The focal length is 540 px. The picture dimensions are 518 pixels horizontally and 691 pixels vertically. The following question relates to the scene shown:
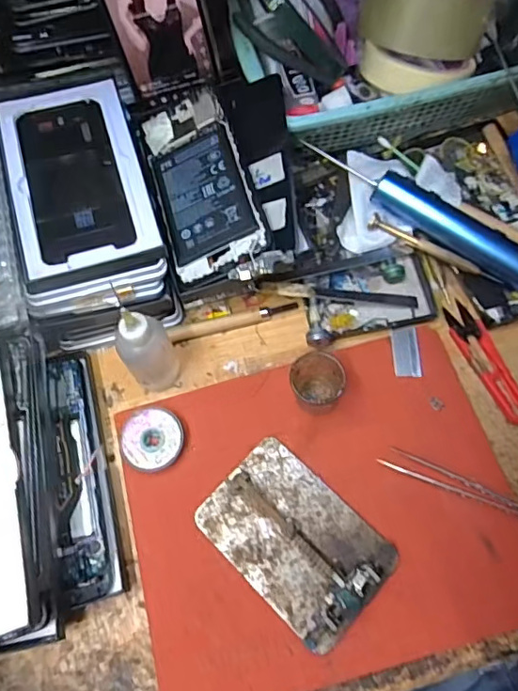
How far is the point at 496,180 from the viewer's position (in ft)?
1.525

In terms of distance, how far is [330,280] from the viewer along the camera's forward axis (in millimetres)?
437

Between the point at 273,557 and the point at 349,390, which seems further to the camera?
the point at 349,390

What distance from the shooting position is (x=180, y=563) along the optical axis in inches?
14.45

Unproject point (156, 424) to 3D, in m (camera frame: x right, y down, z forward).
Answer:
(-0.074, 0.056, 0.391)

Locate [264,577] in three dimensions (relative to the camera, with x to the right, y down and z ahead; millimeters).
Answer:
(3, 149, 359)

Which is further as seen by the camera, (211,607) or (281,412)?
(281,412)

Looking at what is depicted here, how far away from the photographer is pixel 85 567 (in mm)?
360

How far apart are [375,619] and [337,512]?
6.5 cm

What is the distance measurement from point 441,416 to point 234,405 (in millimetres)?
149

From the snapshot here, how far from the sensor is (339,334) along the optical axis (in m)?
0.421

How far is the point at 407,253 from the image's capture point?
0.444 m

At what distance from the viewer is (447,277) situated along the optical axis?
1.436ft

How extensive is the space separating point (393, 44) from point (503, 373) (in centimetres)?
28.7

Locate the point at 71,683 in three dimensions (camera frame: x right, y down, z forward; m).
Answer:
(-0.117, 0.211, 0.348)

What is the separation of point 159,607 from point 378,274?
0.289m

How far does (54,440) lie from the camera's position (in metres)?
0.383

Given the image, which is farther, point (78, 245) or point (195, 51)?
point (195, 51)

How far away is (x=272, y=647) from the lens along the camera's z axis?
34.6cm

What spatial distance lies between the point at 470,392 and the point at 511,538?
10.0 cm

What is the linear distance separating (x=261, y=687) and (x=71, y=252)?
30.4cm
